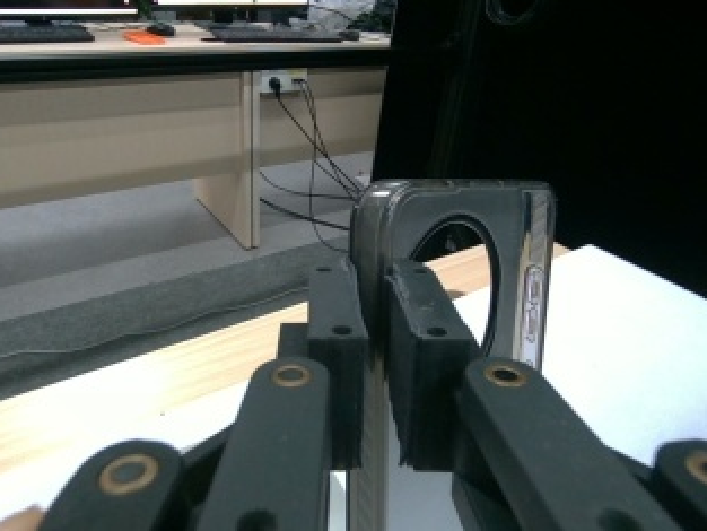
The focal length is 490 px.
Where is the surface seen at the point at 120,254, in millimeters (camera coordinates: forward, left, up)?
(1822, 888, 43)

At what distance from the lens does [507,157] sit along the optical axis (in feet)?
4.682

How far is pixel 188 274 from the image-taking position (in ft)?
5.715

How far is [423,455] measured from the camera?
82mm

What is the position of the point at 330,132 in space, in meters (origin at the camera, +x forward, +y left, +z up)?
(1.847, 0.087, 0.502)

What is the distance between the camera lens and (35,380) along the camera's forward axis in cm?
126.0

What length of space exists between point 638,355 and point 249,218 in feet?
5.051

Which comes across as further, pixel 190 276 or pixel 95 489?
pixel 190 276

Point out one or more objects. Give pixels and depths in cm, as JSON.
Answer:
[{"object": "case", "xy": [452, 258], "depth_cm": 67.8}]

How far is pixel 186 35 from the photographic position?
4.982 feet

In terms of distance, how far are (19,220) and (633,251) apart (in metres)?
2.216

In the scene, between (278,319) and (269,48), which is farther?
(269,48)

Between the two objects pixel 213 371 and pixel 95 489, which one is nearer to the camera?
pixel 95 489

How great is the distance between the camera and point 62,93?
1310 millimetres

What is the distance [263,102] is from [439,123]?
0.591 m

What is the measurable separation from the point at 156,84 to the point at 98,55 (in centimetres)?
51.3

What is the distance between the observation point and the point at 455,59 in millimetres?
1423

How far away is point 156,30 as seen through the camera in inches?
59.83
